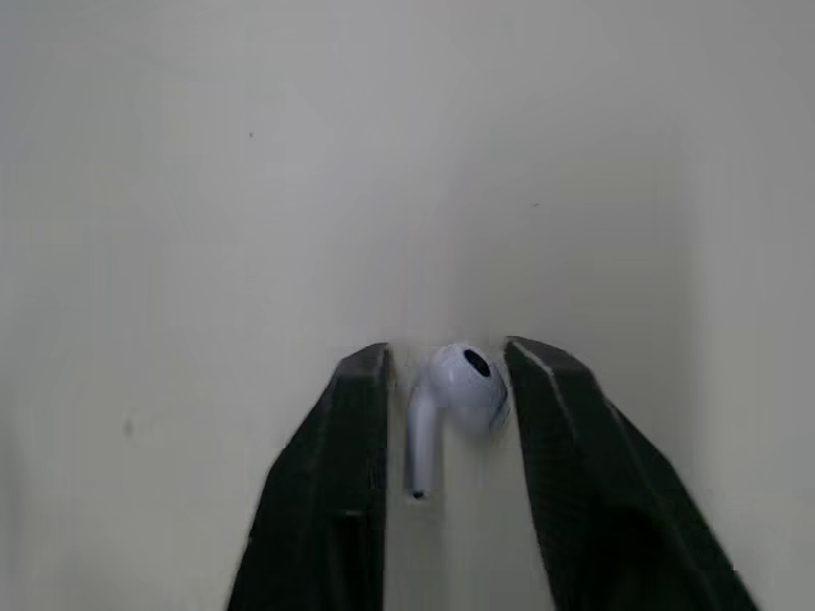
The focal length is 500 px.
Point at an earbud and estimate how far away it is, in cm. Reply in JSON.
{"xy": [460, 385], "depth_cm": 9.6}
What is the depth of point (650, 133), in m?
0.099
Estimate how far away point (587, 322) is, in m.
0.101
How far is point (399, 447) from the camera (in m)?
0.097
